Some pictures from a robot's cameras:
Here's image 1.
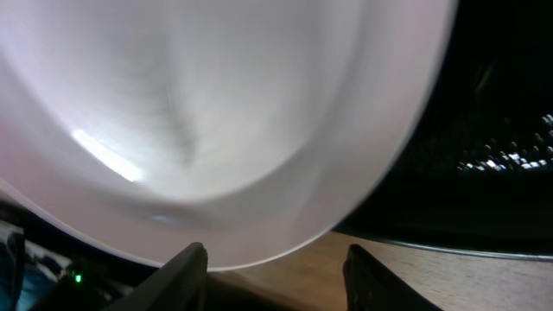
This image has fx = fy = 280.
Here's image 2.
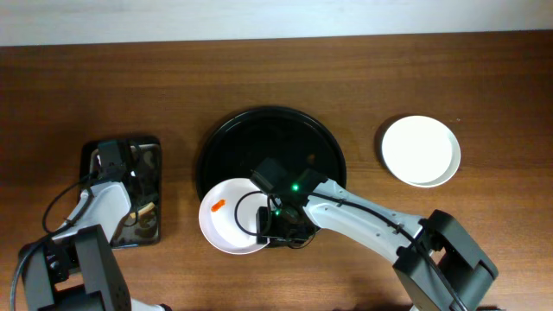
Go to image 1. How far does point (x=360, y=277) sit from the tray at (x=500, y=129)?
7.0 centimetres.

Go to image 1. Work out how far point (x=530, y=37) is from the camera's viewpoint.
8.0 centimetres.

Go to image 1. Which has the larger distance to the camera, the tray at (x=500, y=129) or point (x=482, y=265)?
Point (x=482, y=265).

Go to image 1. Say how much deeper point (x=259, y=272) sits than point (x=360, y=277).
12.5 centimetres.

